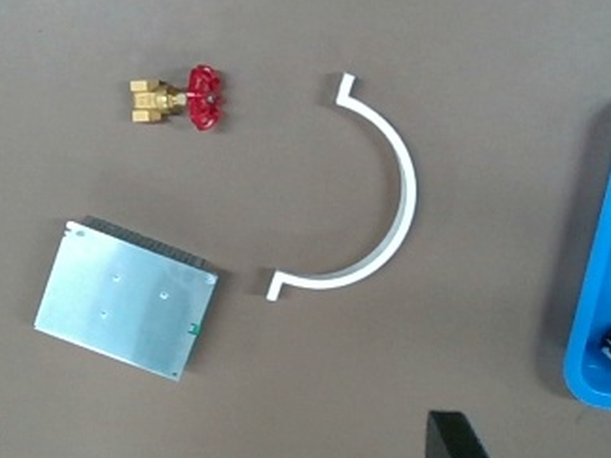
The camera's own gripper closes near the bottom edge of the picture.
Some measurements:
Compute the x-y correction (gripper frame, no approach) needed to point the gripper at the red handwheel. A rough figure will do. 3 centimeters to the left and 8 centimeters up in the gripper's frame.
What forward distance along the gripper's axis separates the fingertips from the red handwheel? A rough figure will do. 42 centimeters forward.
